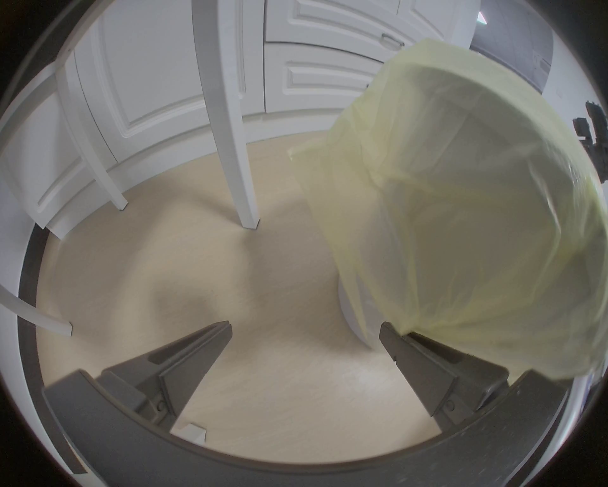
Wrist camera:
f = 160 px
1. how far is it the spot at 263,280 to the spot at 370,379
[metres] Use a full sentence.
The real-world distance between the spot at 263,280 and the spot at 370,379 is approximately 0.202m.
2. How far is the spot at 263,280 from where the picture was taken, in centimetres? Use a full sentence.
Measured from the camera, the spot at 263,280 is 22.8cm away.
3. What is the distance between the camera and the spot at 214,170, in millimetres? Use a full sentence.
The camera is separated from the spot at 214,170 by 349mm.
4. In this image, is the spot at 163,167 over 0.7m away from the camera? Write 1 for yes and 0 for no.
0
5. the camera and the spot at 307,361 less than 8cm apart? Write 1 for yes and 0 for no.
0
